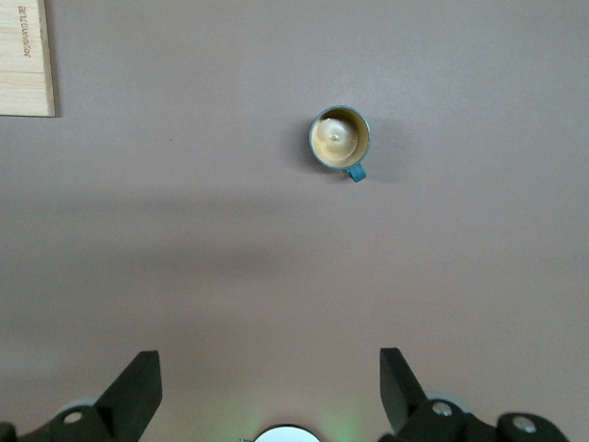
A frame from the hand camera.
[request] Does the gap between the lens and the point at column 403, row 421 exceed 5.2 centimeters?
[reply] yep
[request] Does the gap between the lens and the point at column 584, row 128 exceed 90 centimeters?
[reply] nope
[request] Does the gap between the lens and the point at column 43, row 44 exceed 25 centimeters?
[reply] yep
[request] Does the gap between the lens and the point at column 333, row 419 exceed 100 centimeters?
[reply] nope
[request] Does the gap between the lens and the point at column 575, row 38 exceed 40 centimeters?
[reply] yep
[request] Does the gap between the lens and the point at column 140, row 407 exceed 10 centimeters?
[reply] yep
